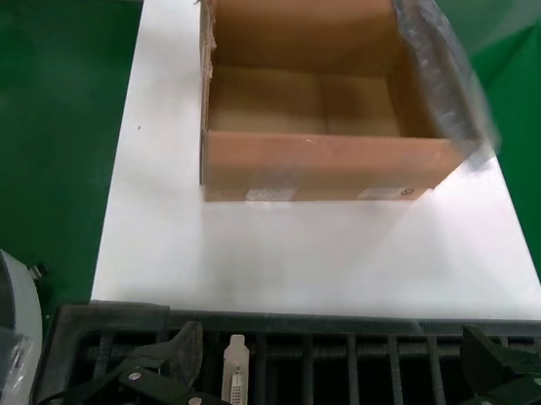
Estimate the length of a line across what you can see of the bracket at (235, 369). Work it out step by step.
Real span ≈ 1.9 cm
Opposite edges: (222, 369), (248, 370)
Span in pixels = sqrt((248 - 222)^2 + (370 - 369)^2) = 26 px
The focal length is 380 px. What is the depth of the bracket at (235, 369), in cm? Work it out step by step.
Depth = focal length * real span / span in pixels = 380 * 1.9 / 26 = 27.8 cm
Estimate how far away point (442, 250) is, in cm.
54.3
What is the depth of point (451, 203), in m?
0.59
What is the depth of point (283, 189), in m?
0.48
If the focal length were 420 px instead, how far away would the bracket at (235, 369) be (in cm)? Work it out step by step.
Depth = focal length * real span / span in pixels = 420 * 1.9 / 26 = 30.7 cm
